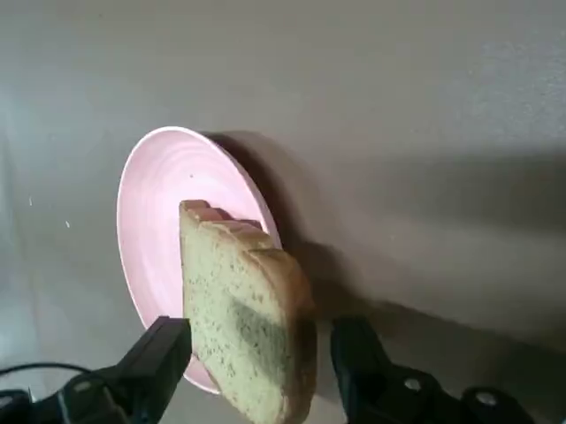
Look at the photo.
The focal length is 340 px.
Looking at this photo, what's the depth of pixel 546,115 in meters?
0.126 meters.
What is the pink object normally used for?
It is a plate, used for holding or serving food.
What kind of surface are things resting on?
A plain greyish-beige surface
The bread slice at 244,322 is how far from the camera in meters?
0.184 meters.
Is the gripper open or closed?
Open
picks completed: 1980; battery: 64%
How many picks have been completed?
1980 picks
